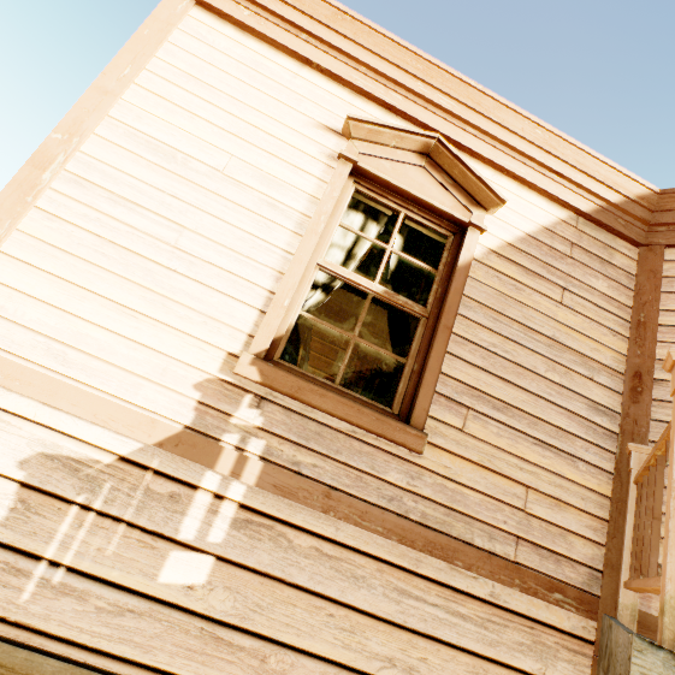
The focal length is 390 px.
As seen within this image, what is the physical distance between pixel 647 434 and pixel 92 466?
12.0 ft

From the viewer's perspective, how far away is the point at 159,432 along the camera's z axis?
2.08 meters

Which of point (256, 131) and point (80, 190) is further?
point (256, 131)

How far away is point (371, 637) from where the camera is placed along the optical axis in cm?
212

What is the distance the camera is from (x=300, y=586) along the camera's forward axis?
2089mm

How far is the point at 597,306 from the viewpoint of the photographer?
10.8 feet

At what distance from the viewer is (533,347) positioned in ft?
9.79

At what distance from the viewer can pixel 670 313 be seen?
3.24m

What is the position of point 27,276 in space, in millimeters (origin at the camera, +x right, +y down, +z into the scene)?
(-1766, -347, 2122)

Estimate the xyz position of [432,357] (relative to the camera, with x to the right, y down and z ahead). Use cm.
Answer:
(65, 14, 268)

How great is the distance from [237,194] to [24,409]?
5.90ft

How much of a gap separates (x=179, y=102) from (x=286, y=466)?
2588 mm

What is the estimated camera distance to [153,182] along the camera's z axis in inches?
97.9

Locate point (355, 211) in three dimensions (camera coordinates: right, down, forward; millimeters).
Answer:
(142, -1022, 3153)

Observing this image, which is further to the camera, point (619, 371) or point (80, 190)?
point (619, 371)

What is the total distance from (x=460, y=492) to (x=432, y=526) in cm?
29

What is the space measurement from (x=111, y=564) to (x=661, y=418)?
370cm

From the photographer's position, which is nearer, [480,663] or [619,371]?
[480,663]

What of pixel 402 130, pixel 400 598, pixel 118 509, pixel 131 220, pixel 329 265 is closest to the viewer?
pixel 118 509

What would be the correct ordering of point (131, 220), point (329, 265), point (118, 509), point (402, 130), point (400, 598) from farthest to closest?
1. point (402, 130)
2. point (329, 265)
3. point (131, 220)
4. point (400, 598)
5. point (118, 509)

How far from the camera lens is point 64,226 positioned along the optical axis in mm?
2252

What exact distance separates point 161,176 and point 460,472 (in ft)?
9.07

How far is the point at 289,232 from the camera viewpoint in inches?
105
